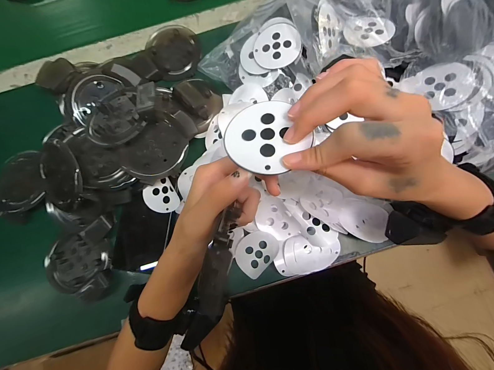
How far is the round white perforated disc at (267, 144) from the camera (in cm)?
15.7
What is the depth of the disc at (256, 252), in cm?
28.4
